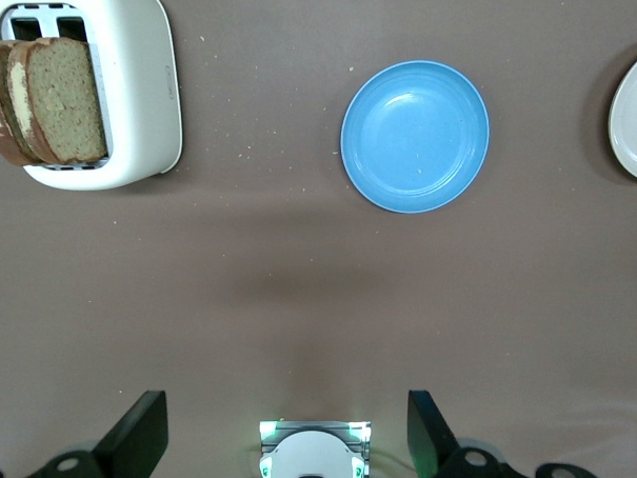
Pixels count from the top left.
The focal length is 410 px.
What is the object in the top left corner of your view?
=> It is a white toaster with slices of bread in it.
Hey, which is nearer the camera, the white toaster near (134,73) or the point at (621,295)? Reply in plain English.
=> Between the white toaster near (134,73) and the point at (621,295), the lens is nearest to the white toaster near (134,73).
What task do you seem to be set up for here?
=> Probably moving bread between toaster and plate
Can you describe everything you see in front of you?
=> A white toaster with bread slices in its slots sits at the upper left of a brownish-grey surface scattered with crumbs. A round blue plate lies at the upper right of centre, and part of a white round item shows at the right edge. Dark gripper parts and a white device are visible along the bottom.
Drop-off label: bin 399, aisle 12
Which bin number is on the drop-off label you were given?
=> Bin 399
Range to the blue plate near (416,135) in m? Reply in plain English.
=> By my estimate, the blue plate near (416,135) is 0.561 m from the camera.
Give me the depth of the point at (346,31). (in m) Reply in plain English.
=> The point at (346,31) appears at a camera distance of 0.527 m.
